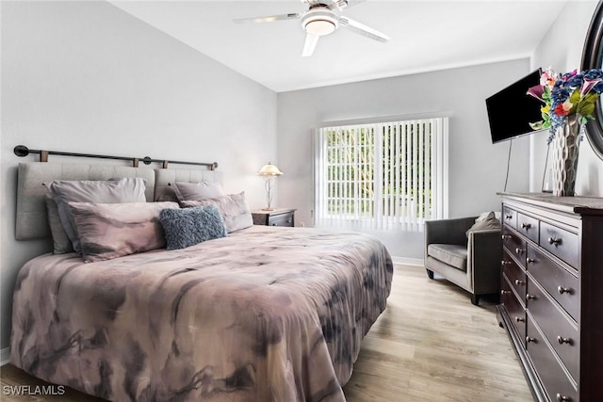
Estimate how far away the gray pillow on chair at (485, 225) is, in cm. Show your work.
Edge pixels: (465, 233), (500, 225)
Actual span ≈ 37.9 cm
Apparent span = √((500 - 465)² + (233 - 225)²) = 36 px
Focal length ≈ 300 px
Depth = focal length × actual span / apparent span = 300 × 37.9 / 36 = 315.8 cm
